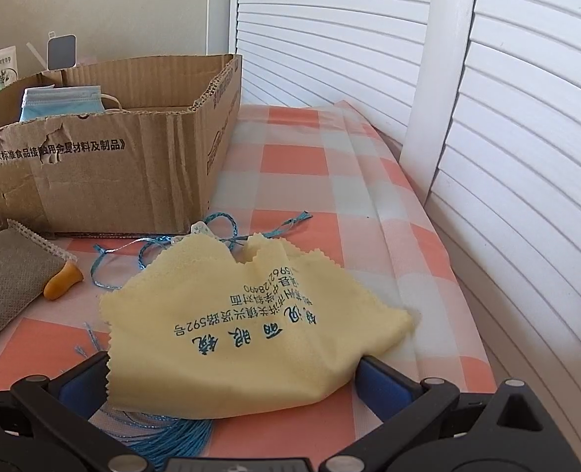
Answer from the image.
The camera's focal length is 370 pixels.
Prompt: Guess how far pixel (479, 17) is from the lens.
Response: 23.0 centimetres

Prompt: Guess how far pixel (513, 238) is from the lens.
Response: 25.0 centimetres

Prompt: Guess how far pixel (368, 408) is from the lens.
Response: 13.2 centimetres

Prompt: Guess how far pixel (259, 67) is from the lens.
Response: 76.2 centimetres

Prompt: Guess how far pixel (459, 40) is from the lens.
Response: 25.4 centimetres

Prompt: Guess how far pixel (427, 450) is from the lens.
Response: 6.2 centimetres

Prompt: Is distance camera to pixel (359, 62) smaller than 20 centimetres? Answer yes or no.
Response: no

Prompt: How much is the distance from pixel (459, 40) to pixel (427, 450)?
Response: 30.4 centimetres

